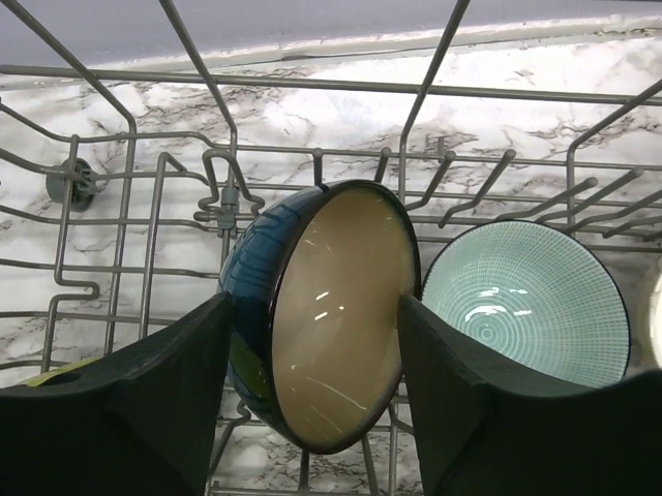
Q: How far should the end effector advance along its axis to be level with the green-dotted bowl seen at (x=515, y=284) (inches)?
A: 2.5in.
Q: if the hand moves 1.3in straight ahead, does it still fall short of the dark blue bowl seen at (x=353, y=258)
A: Yes.
Q: Sideways move to line up with the dark blue bowl seen at (x=353, y=258), please. Use inches.
A: Right: 0.6in.
Q: lateral delta fingertips to the green-dotted bowl seen at (x=515, y=284)
Use inches.
A: Right: 4.7in.
